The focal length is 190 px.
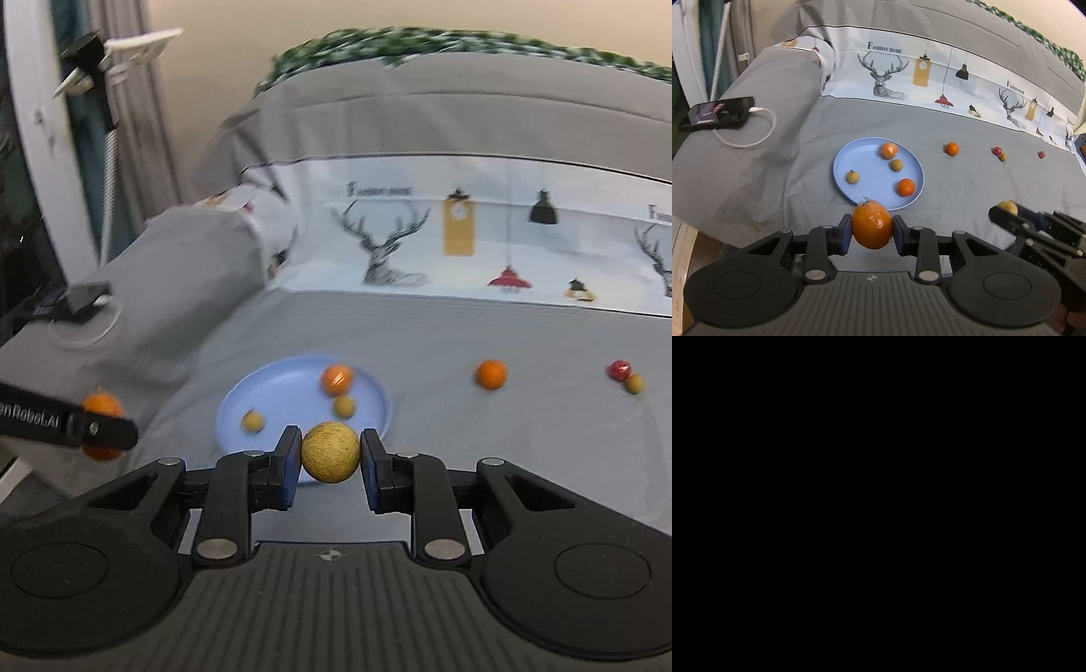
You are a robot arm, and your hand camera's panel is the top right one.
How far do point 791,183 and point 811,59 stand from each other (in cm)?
34.9

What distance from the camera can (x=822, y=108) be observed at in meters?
0.56

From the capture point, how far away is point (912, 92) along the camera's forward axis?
67.5 cm

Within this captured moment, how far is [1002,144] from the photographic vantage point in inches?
23.33

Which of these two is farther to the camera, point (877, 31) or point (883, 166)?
point (877, 31)

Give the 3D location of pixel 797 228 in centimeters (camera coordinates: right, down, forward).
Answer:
(-13.5, 10.0, 31.3)

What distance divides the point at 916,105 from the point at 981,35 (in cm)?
42.8

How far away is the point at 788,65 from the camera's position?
0.39 metres

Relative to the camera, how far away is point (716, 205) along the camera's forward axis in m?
0.18

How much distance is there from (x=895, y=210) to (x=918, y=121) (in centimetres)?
33.3

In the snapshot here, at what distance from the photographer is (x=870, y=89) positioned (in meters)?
0.66

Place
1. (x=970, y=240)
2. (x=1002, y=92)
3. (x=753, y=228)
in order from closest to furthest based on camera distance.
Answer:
1. (x=970, y=240)
2. (x=753, y=228)
3. (x=1002, y=92)

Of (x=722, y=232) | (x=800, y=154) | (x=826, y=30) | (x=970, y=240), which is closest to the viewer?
(x=970, y=240)

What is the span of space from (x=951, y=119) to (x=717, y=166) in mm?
675

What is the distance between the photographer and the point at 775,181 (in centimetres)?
31.5

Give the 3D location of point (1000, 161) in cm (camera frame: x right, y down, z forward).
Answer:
(41.6, -3.6, 53.2)

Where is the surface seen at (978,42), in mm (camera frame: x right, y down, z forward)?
(414, -513, 547)

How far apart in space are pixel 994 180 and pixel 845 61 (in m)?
0.64

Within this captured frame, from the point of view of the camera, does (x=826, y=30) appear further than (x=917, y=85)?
No

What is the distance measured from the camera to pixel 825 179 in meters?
0.40

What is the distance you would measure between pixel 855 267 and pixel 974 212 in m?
0.30

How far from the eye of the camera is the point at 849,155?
0.44 m

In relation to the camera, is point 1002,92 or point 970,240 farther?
point 1002,92
